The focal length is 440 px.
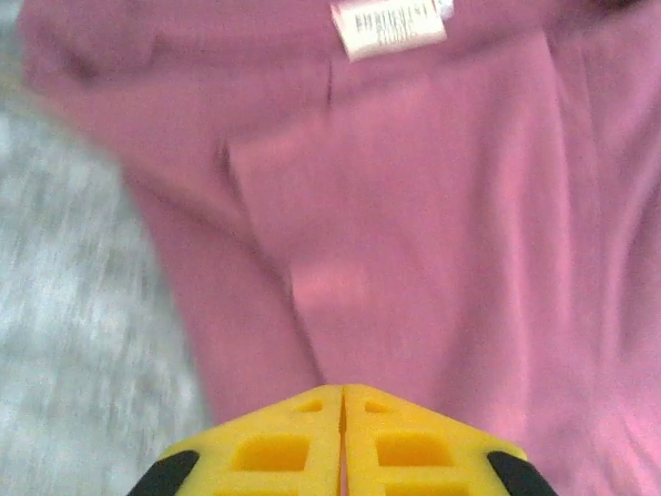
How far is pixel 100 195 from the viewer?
12.5 cm

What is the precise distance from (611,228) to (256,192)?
15.2 cm

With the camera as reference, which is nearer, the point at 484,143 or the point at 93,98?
the point at 93,98

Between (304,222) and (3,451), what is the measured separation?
4.15 inches

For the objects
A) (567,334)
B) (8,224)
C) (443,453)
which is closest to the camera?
(443,453)

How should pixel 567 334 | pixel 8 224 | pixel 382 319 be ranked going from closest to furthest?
pixel 8 224 < pixel 382 319 < pixel 567 334

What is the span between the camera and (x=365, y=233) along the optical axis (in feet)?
0.492

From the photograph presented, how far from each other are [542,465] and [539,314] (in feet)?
0.200

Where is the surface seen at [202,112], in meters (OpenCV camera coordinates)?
(-0.039, -0.042, 0.134)

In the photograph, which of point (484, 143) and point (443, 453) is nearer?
point (443, 453)

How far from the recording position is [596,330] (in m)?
0.182

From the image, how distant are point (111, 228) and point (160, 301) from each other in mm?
25

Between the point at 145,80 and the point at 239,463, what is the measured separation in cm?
11.2

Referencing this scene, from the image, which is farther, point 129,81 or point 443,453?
point 129,81

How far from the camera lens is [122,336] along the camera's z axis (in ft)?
0.418

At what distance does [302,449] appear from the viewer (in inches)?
2.73

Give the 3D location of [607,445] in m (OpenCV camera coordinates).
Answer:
(0.119, 0.085, 0.184)

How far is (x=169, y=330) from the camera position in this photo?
0.431 ft

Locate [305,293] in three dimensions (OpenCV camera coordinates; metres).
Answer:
(-0.008, 0.015, 0.144)

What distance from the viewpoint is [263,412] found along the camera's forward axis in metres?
0.076

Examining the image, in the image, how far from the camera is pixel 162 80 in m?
0.130

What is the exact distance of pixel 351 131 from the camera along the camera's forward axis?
14.8 centimetres

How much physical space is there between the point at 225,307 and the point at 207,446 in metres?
0.074
